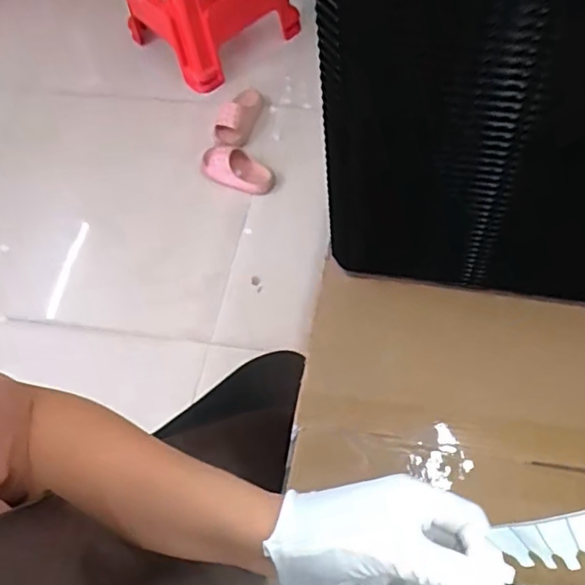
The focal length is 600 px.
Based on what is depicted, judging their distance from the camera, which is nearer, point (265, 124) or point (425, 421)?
point (425, 421)

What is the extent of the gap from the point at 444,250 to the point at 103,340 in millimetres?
1112

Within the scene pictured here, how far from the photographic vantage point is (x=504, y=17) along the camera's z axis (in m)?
0.368

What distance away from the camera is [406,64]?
1.327 feet

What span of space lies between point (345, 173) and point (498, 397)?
0.236 metres

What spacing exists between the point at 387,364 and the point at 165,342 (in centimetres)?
98.7

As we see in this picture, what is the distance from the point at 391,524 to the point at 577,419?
27.4 cm

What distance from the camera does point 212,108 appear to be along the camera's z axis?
5.910 feet

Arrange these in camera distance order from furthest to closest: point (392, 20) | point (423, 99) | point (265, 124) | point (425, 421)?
point (265, 124) → point (425, 421) → point (423, 99) → point (392, 20)

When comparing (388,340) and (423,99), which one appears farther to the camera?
(388,340)

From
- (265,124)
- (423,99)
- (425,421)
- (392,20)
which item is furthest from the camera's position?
(265,124)

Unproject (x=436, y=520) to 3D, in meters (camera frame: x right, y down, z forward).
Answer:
(0.080, 0.127, 0.313)

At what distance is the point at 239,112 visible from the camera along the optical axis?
1741 mm

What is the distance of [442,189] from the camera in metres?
0.498

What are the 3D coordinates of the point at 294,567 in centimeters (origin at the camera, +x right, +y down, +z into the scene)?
(0.1, 14.9, 30.4)

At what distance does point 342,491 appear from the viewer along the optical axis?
0.329m

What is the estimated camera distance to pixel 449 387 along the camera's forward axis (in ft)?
1.748

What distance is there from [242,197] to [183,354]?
0.467 m

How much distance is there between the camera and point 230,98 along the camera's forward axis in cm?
178.3

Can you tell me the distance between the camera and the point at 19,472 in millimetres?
348

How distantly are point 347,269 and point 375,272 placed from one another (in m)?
0.028

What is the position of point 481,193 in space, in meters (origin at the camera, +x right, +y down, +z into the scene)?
(0.152, -0.076, 0.490)
